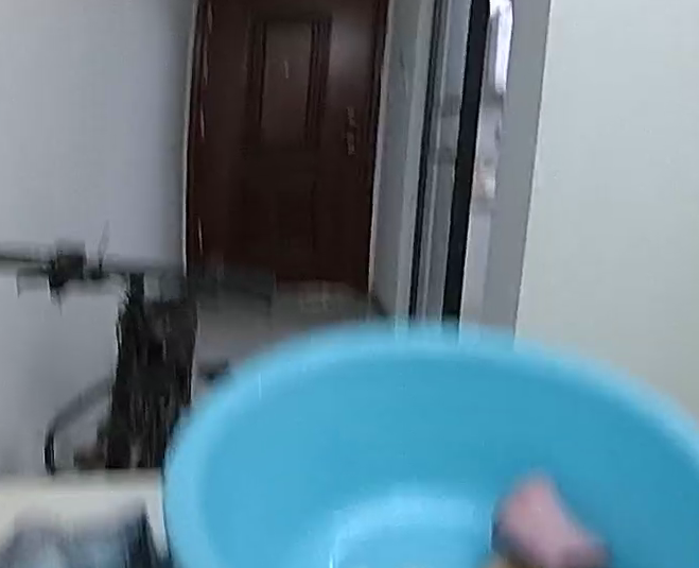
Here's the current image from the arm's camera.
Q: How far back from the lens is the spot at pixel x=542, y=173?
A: The camera sees the spot at pixel x=542, y=173 at a depth of 1.59 m.
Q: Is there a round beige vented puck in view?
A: no
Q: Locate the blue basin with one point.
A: x=461, y=537
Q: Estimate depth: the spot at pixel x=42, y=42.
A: The range from the camera to the spot at pixel x=42, y=42 is 1.50 m.
